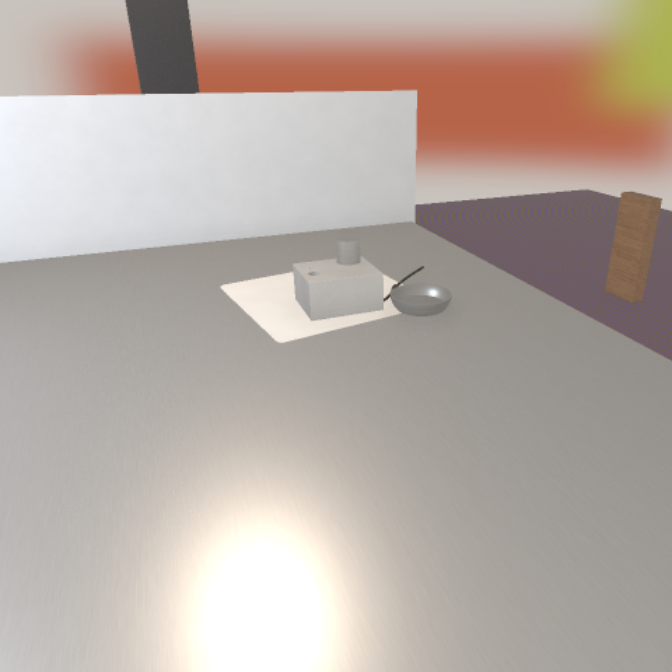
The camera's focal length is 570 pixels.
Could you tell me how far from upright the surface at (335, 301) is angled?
Roughly 0°
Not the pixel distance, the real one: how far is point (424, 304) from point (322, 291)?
Roughly 21 cm
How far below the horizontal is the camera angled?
Roughly 25°
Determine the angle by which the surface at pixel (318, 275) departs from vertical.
Roughly 89°
